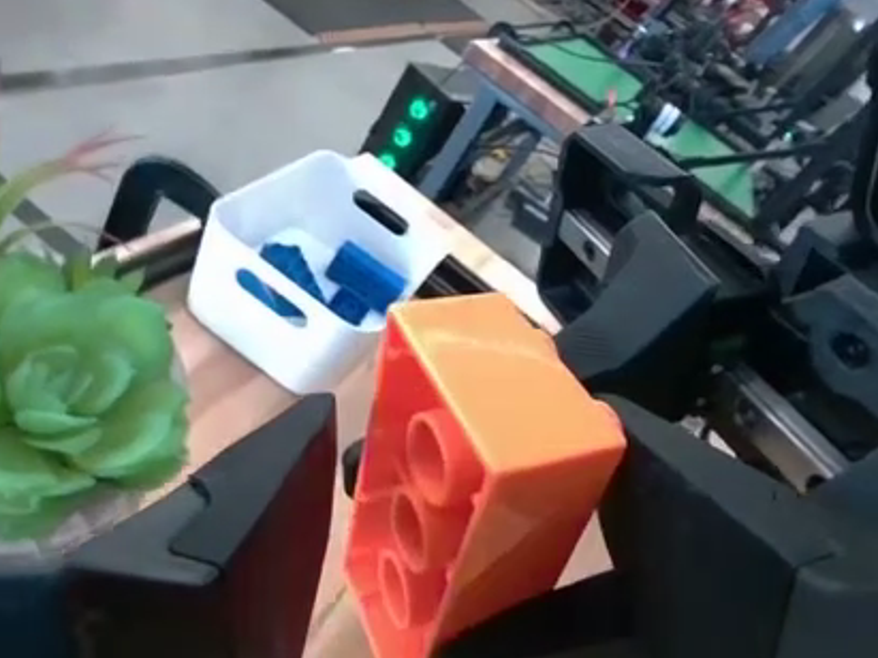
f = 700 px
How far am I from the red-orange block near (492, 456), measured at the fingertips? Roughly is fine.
About 1 inch straight-line.

